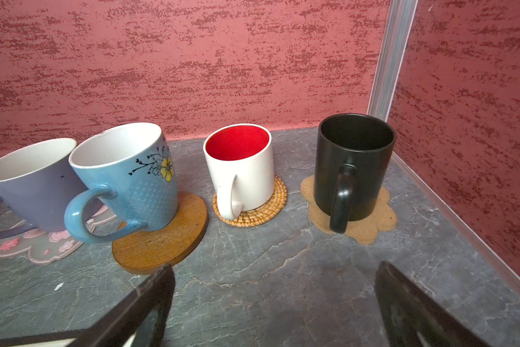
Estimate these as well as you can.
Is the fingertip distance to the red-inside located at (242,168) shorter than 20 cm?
Yes
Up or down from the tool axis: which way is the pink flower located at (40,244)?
down
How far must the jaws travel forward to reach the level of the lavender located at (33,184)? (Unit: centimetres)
12.6
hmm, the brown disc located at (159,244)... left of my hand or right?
left
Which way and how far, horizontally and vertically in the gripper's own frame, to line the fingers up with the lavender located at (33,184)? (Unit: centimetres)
26.4 left, 3.5 down
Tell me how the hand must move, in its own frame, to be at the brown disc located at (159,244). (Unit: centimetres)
13.0 left, 9.9 down, 10.8 forward
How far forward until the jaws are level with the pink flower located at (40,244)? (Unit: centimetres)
12.0
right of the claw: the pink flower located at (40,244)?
No
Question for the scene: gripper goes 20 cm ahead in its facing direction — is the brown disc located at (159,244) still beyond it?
No
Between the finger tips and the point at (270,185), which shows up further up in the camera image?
The point at (270,185)
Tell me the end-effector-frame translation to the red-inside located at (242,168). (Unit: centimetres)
3.4 left, 2.1 down, 13.7 forward
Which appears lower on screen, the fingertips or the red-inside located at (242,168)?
The fingertips
